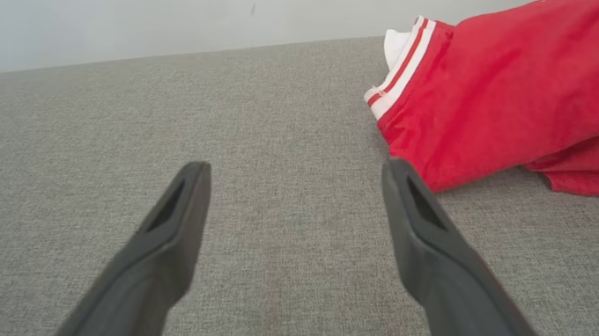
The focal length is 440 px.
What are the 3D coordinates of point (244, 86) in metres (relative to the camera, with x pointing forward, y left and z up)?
(0.334, 0.043, 0.063)

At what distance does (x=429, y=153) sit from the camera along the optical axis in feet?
0.702

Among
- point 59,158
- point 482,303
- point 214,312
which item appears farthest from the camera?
point 59,158

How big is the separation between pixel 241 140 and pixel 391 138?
0.098 m

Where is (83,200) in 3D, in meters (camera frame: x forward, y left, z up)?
(0.251, 0.123, -0.018)

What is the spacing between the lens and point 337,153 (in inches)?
10.06

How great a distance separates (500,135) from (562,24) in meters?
0.074

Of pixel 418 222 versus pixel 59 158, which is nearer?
pixel 418 222

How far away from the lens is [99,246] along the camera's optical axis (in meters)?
0.224

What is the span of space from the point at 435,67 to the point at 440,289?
18.7 centimetres

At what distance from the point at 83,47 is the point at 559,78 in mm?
591

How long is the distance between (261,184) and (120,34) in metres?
0.447

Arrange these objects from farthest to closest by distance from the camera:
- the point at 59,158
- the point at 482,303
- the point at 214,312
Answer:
the point at 59,158
the point at 214,312
the point at 482,303

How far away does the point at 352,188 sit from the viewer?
233 millimetres

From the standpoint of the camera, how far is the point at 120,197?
249mm

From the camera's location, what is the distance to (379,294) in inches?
7.25

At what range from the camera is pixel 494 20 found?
0.241 meters

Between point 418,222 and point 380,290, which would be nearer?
point 418,222

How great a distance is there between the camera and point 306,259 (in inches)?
7.87

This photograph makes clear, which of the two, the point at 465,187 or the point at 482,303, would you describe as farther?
the point at 465,187

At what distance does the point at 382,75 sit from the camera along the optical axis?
328 millimetres

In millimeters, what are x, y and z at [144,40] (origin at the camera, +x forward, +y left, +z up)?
(585, 213, 175)

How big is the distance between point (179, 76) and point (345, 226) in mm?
222
